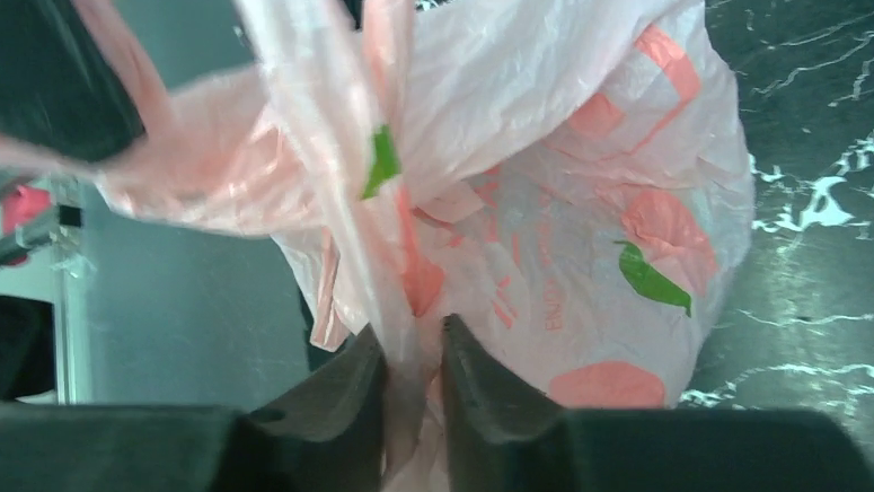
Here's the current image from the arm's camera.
Looking at this image, if the gripper moves 9 cm forward, will the fingertips stop short of the pink bag at (482,158)? No
Hey, can you tell me whether the pink bag at (482,158) is closer to the camera or farther from it than the green leaf at (386,169)? Farther
So in this frame, is the gripper off to the left or the right of the pink bag at (482,158)? Left
